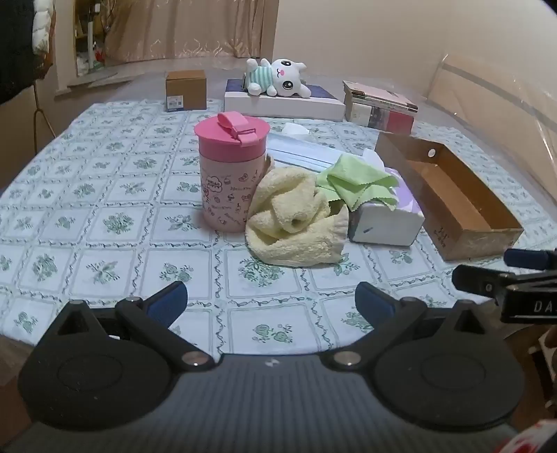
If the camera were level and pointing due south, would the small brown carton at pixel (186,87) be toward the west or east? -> east
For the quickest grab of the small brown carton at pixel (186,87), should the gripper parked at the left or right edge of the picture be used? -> left
